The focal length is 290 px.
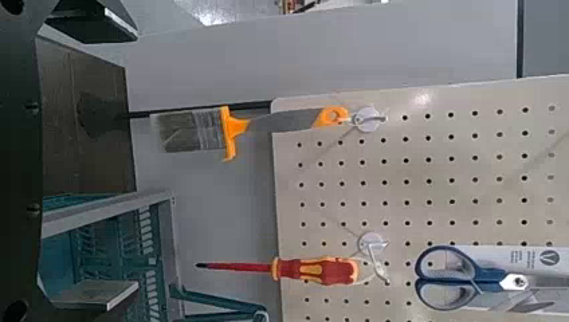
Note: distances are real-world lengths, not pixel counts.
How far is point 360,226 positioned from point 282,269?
133 mm

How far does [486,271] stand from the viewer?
0.31 m

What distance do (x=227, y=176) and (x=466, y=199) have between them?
348mm

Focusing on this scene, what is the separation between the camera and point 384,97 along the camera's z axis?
39.3 centimetres

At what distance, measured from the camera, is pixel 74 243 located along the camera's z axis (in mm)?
487

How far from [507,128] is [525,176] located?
6.6 centimetres

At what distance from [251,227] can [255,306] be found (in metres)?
0.15

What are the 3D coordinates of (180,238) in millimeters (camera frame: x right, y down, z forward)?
(-183, 128, 502)

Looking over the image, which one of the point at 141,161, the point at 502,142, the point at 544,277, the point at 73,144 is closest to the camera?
the point at 544,277

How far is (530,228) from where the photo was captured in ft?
1.23

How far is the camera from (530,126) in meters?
0.36

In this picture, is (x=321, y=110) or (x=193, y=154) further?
(x=193, y=154)

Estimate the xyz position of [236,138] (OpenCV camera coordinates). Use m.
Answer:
(-0.079, -0.041, 0.465)

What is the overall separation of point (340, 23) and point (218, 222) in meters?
0.36

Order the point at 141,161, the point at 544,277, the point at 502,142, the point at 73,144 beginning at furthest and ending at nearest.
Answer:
the point at 141,161
the point at 73,144
the point at 502,142
the point at 544,277

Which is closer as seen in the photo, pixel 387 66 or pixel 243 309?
pixel 243 309

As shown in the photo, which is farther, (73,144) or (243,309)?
(73,144)

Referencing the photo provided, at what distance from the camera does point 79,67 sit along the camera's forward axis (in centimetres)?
44.3

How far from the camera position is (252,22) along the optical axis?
1.462 feet

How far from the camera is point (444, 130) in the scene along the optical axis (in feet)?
1.25

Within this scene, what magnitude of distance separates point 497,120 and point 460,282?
212mm

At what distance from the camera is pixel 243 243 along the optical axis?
1.582 ft

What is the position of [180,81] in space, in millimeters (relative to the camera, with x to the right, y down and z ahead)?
(-173, -137, 474)
